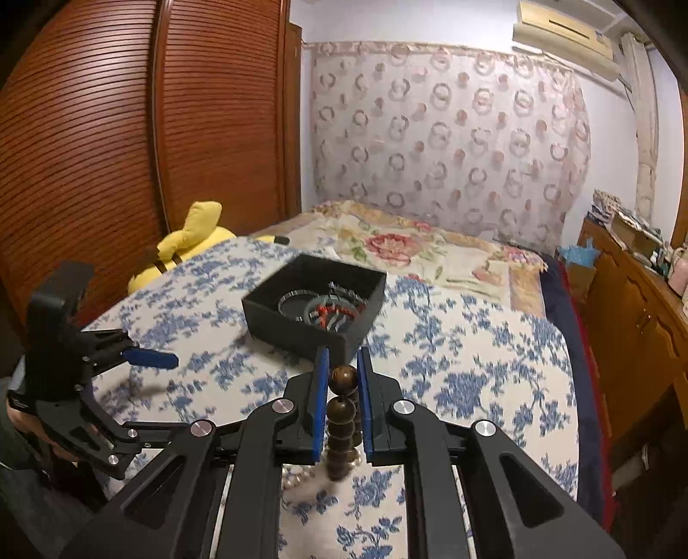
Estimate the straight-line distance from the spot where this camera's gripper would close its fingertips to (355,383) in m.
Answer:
0.023

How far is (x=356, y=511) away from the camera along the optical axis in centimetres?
15.0

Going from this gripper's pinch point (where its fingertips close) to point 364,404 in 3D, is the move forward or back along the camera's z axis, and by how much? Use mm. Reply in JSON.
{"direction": "back", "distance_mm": 46}

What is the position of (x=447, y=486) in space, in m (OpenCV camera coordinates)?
(0.025, 0.046, 0.046)

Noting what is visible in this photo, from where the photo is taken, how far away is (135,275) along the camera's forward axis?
0.573m

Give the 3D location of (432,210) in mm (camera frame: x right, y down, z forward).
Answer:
(722, -644, 1988)

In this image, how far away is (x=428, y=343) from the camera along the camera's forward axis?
30.5cm

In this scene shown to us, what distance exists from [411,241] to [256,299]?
1068 millimetres

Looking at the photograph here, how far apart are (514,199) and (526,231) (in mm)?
275

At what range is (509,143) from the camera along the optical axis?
4.698 feet

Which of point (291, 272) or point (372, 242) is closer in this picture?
point (291, 272)

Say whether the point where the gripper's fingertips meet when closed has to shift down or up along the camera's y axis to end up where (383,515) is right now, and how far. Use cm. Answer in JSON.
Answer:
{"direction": "down", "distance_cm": 13.6}

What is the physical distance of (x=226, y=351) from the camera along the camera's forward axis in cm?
28.8

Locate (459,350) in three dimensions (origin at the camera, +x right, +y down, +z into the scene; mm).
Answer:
(141, 72, 293)

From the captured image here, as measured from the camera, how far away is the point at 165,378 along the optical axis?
244 millimetres

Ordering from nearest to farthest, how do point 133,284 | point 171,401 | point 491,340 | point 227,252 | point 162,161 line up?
point 171,401 < point 491,340 < point 227,252 < point 133,284 < point 162,161

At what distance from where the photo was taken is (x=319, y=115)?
1.942 m

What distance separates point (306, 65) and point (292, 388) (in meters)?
2.583

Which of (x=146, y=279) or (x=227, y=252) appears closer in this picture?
(x=227, y=252)

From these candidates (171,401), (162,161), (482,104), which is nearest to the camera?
(171,401)

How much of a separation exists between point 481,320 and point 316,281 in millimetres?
243

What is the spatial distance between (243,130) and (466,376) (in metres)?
1.245

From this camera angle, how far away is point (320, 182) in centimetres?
229.4

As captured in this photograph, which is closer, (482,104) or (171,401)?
(171,401)

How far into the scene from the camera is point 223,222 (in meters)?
1.078

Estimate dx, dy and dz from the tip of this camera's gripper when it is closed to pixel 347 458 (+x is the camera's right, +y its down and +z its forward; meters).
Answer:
(0.002, 0.060, 0.001)

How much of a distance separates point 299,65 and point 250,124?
50.99 inches
